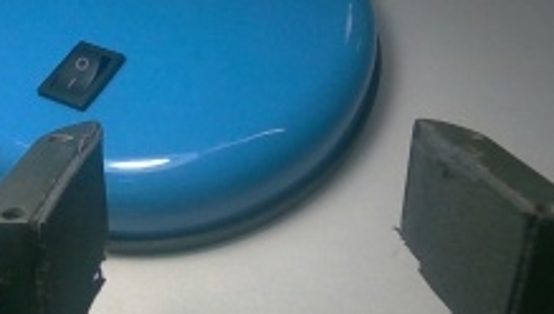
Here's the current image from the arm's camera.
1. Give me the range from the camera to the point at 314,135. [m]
0.146 meters.
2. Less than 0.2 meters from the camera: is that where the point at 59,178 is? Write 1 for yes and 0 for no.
1
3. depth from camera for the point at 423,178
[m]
0.100 meters.
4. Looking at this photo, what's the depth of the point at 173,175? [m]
0.134 meters.
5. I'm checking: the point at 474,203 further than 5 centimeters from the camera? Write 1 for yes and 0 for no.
1
